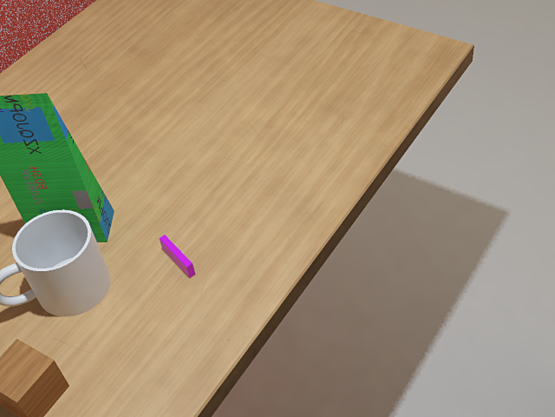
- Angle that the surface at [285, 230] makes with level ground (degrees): 0
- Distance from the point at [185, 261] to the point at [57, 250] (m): 0.139
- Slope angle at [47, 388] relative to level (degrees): 90
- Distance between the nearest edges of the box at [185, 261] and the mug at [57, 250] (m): 0.060
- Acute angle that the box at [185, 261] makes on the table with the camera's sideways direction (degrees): 51
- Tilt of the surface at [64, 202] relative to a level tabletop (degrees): 90
